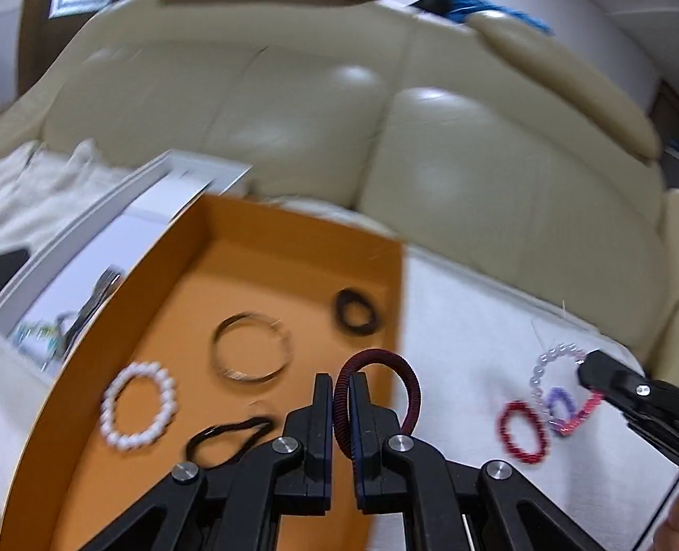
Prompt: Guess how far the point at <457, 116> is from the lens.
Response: 421 mm

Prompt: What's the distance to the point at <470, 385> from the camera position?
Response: 264 mm

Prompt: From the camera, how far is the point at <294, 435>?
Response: 81 mm

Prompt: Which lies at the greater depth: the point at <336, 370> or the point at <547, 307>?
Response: the point at <547, 307>

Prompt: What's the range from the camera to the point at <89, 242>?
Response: 277 mm

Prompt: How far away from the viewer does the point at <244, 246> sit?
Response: 317 mm

